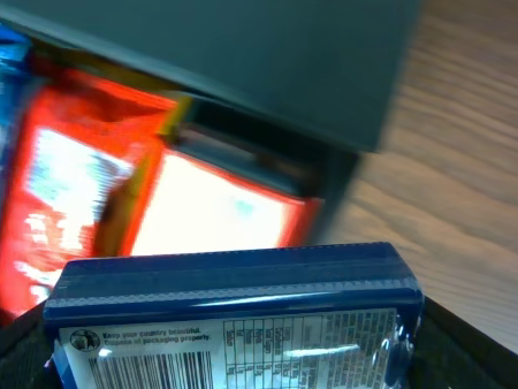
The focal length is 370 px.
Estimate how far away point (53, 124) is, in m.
0.16
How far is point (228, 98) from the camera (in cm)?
14.1
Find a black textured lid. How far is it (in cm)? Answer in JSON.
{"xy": [286, 43], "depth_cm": 14.8}
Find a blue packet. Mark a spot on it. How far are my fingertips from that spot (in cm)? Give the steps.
Where the fingertips would meet: pixel (229, 317), depth: about 9.5 cm
Blue packet: pixel (288, 318), depth: about 7.0 cm
Ahead = object depth - fingertip depth = 7.0 - 9.5 = -2.5 cm
Right of the fingertips: about 1.1 cm
Down from the fingertips: about -0.9 cm
Total distance = sqrt(ahead^2 + right^2 + down^2) = sqrt((-2.5)^2 + 1.1^2 + (-0.9)^2) = 2.9 cm
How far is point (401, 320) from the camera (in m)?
0.07
